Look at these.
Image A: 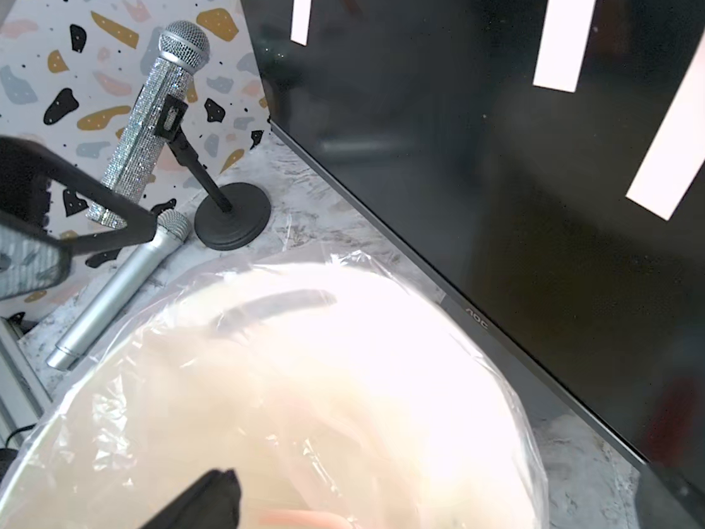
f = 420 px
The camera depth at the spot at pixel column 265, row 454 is 14.1 in.
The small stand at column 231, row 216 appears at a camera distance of 27.5 in.
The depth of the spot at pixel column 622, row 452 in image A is 10.5 in.
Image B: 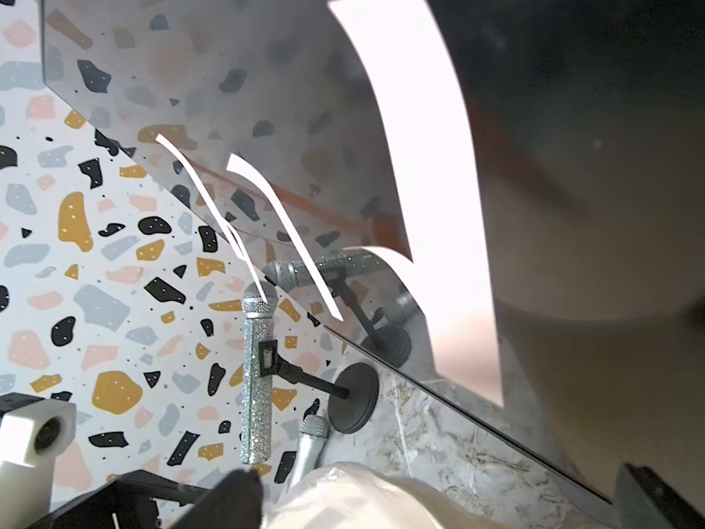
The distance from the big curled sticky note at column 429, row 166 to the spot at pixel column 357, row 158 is 1.0 in.
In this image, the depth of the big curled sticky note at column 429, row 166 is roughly 3.5 in.
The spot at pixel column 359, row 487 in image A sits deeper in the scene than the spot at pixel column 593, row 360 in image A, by 5.1 in.
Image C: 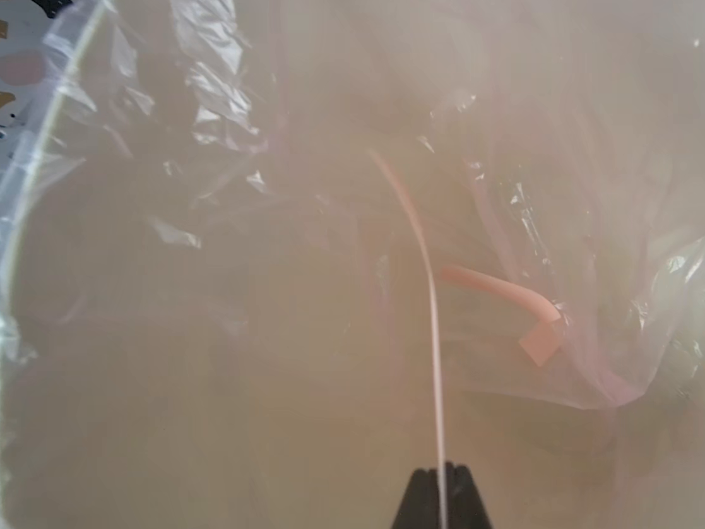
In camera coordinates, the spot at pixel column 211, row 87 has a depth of 4.9 in.
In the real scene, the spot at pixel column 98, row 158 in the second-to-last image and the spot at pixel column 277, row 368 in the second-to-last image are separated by 14.9 in, point to point.
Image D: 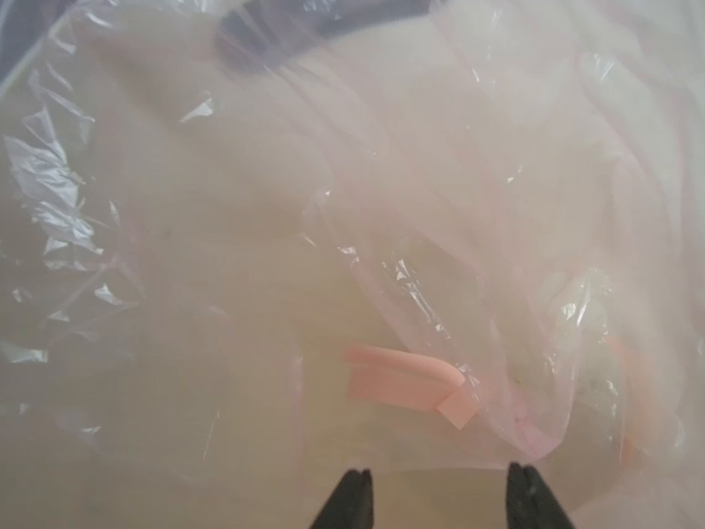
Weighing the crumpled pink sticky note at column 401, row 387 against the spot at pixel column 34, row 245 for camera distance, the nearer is the spot at pixel column 34, row 245.
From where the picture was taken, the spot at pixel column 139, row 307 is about 6.9 in away.
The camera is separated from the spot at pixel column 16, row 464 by 6.3 in.
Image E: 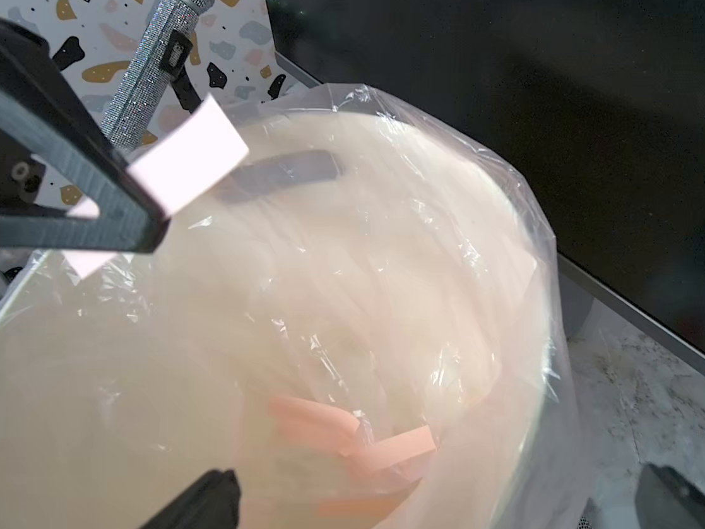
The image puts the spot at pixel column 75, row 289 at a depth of 10.4 in.
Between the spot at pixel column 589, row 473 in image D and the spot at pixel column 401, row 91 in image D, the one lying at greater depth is the spot at pixel column 589, row 473 in image D.
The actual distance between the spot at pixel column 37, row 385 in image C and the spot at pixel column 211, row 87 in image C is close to 3.2 in.
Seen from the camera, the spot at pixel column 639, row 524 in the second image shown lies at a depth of 3.1 in.
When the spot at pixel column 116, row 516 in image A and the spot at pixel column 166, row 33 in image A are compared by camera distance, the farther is the spot at pixel column 166, row 33 in image A.
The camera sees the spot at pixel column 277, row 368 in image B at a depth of 26.5 in.
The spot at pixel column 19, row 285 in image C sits 4.7 in from the camera.
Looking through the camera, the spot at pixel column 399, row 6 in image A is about 9.6 in away.
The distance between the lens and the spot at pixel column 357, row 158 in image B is 4.4 in.
